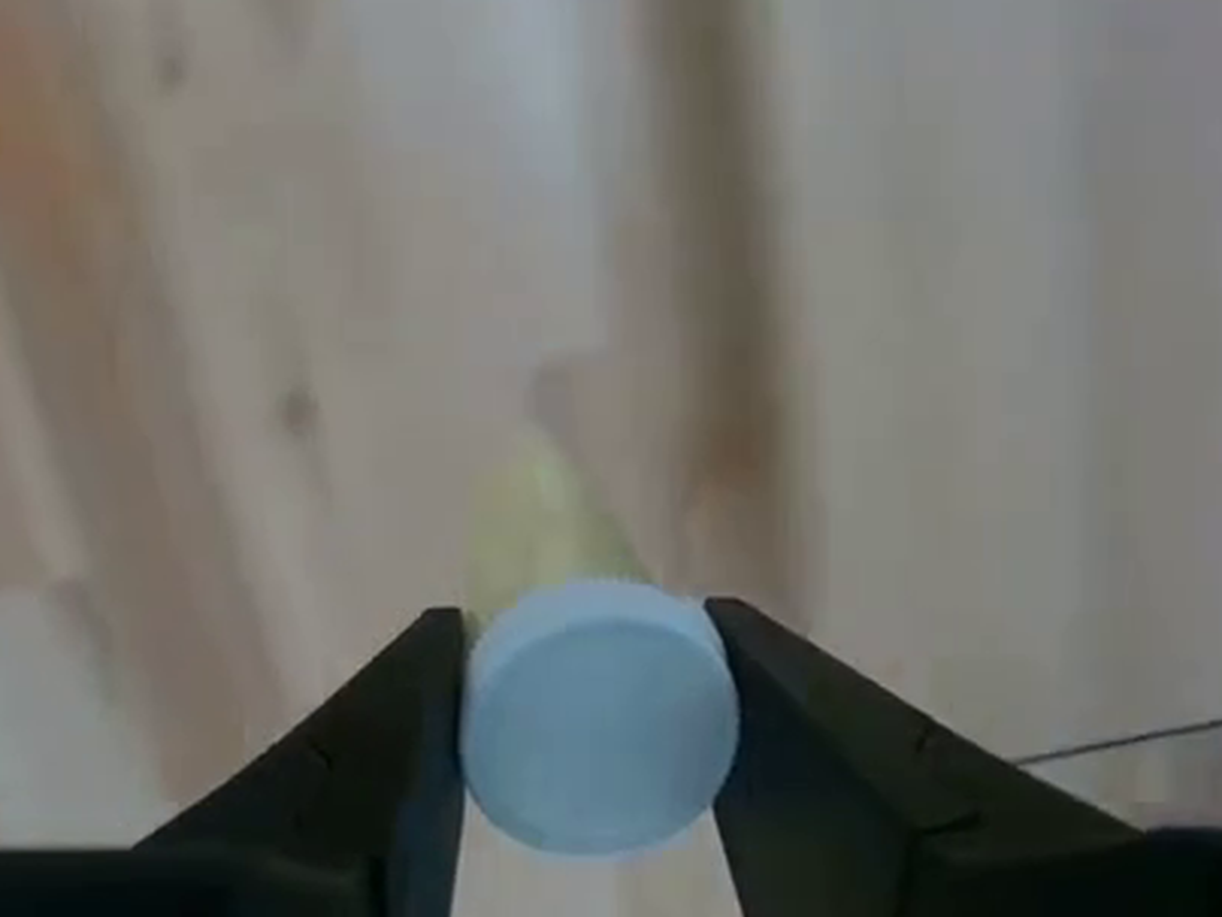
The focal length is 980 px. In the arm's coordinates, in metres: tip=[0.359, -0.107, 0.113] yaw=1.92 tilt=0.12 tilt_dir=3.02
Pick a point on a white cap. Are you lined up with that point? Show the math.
White cap: at (600, 703)
Going straight down, the gripper lands at: (572, 645)
Error right in the picture: about 0.000 m
Error up in the picture: about 0.005 m, ignoring height (the point only appears below the landing spot because of the viewpoint)
Picture right, in the arm's axes = (cos(yaw), sin(yaw)) = (cos(1.92), sin(1.92)) = (-0.342, 0.940)
Picture up, in the arm's axes = (-sin(yaw), cos(yaw)) = (-0.940, -0.342)
Move = error right * picture right + error up * picture up = 0.000 * (-0.342, 0.940) + 0.005 * (-0.940, -0.342) = (-0.005, -0.002) m
Goal = tip + move = (0.359, -0.107) + (-0.005, -0.002) = (0.354, -0.109) m
Length of the move = sqrt((-0.005)^2 + (-0.002)^2) = 0.005 m
Lined up (within 0.02 m)? 0.005 < 0.02, so yes
